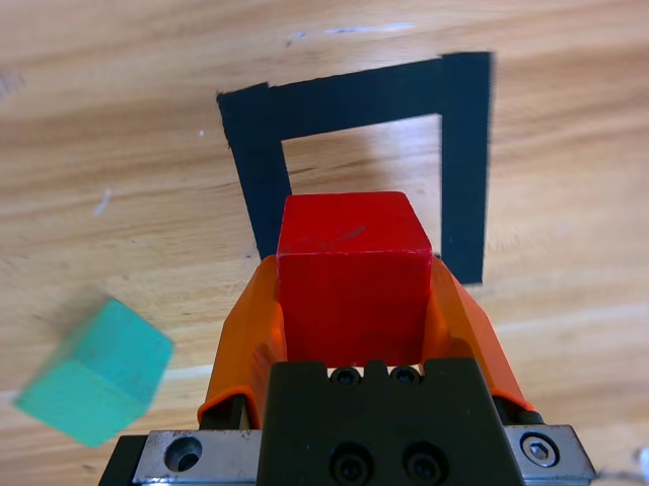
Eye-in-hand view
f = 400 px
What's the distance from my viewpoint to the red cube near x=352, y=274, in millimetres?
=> About 113 mm from the camera.
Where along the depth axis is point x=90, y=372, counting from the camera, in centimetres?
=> It's about 15.6 cm away.
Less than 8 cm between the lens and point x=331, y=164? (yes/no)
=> no
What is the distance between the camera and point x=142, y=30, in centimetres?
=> Looks like 13.7 cm.
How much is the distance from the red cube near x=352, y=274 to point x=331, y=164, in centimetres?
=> My estimate is 6.4 cm.
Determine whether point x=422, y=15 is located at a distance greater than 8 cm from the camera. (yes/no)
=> yes
